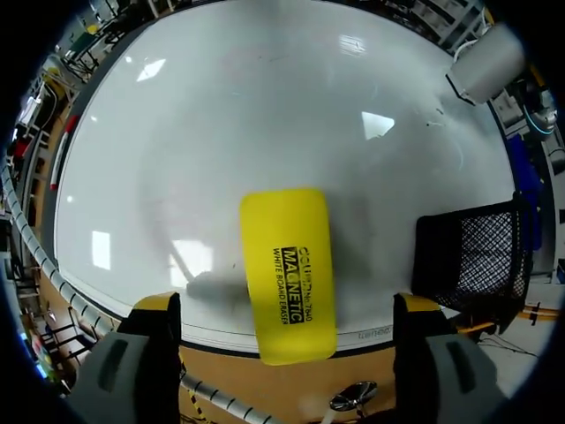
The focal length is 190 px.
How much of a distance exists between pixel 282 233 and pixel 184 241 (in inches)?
3.08

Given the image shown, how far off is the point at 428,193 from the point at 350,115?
0.341 feet

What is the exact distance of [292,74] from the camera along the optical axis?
0.144m

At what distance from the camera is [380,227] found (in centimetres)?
13.2

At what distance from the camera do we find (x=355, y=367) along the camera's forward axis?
0.411 feet

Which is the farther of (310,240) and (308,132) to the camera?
(308,132)

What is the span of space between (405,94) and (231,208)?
0.227 meters

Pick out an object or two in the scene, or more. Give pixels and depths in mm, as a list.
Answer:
- eraser (290, 276): 99 mm

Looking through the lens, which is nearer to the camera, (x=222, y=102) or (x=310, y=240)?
(x=310, y=240)

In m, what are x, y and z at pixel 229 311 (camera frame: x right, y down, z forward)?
(-0.043, 0.070, 0.120)

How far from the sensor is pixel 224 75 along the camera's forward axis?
0.141 metres

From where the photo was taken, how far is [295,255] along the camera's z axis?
0.100 metres

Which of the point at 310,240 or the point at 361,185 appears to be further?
the point at 361,185

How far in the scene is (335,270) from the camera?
0.415 feet

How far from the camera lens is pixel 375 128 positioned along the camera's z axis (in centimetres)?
14.1

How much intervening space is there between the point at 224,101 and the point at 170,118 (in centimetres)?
5.5

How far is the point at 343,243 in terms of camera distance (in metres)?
0.129

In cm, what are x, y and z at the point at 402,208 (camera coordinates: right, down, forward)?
(9.6, -0.6, 13.4)
